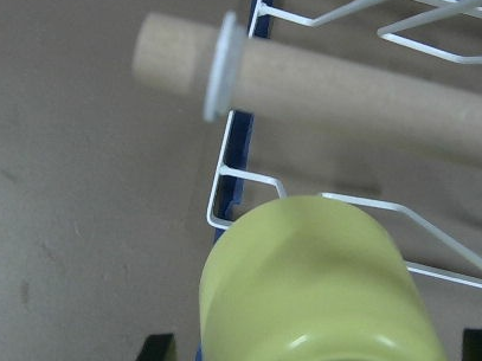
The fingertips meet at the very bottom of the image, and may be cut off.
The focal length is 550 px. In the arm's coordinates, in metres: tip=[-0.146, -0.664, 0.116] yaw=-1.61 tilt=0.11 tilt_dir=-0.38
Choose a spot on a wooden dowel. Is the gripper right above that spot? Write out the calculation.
Wooden dowel: pixel (428, 117)
Spot straight below the gripper: (316, 350)
Offset right in the image ~ 0.015 m
Offset up in the image ~ 0.064 m
Image right, in the arm's axes = (cos(yaw), sin(yaw)) = (cos(-1.61), sin(-1.61)) = (-0.039, -0.999)
Image up, in the arm's axes = (-sin(yaw), cos(yaw)) = (0.999, -0.039)
Move = offset right * image right + offset up * image up = 0.015 * (-0.039, -0.999) + 0.064 * (0.999, -0.039) = (0.063, -0.017) m
Goal = tip + move = (-0.146, -0.664) + (0.063, -0.017) = (-0.083, -0.681) m
Length of the move = sqrt(0.063**2 + (-0.017)**2) = 0.065 m
Lined up (within 0.02 m)? 0.065 >= 0.02, so no
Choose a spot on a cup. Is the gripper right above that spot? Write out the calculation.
Cup: pixel (321, 308)
Spot straight below the gripper: (316, 350)
Offset right in the image ~ -0.002 m
Offset up in the image ~ 0.024 m
Image right, in the arm's axes = (cos(yaw), sin(yaw)) = (cos(-1.61), sin(-1.61)) = (-0.039, -0.999)
Image up, in the arm's axes = (-sin(yaw), cos(yaw)) = (0.999, -0.039)
Move = offset right * image right + offset up * image up = -0.002 * (-0.039, -0.999) + 0.024 * (0.999, -0.039) = (0.024, 0.001) m
Goal = tip + move = (-0.146, -0.664) + (0.024, 0.001) = (-0.122, -0.663) m
Length of the move = sqrt(0.024**2 + 0.001**2) = 0.024 m
Lined up (within 0.02 m)? 0.024 >= 0.02, so no
